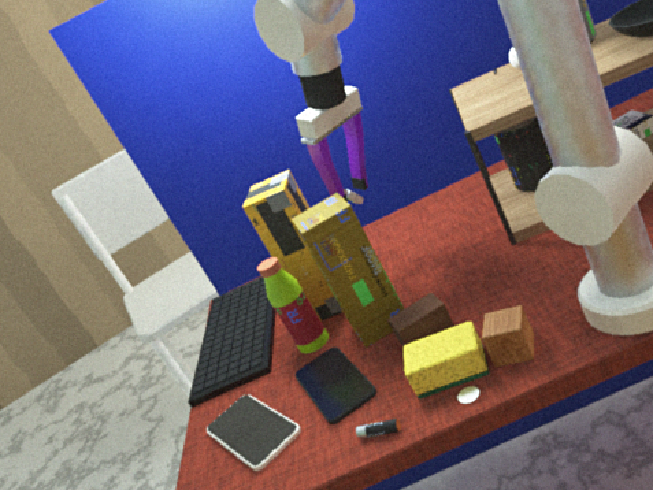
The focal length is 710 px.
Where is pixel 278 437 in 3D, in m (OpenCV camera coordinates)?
(-0.058, 0.233, 0.873)

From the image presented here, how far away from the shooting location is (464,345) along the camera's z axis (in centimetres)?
79.6

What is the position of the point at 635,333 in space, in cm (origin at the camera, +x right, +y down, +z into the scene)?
(32.5, 9.3, 73.4)

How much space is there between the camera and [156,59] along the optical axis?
1.254 m

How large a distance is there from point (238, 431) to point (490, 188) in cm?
46.5

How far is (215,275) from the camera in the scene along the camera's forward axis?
4.689 feet

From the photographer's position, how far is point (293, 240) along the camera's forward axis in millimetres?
1022

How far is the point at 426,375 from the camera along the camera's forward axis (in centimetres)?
80.2

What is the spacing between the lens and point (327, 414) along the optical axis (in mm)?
865

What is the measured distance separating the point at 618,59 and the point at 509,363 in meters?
0.430

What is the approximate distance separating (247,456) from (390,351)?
0.222 metres

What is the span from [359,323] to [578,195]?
1.209ft

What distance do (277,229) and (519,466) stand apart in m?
0.906

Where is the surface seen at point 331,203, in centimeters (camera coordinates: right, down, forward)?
(0.7, -5.4, 92.8)

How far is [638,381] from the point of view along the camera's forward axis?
1603 mm

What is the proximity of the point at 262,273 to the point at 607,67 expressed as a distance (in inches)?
20.88

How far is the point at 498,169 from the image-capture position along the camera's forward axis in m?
1.245

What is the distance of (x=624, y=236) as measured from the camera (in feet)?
2.322
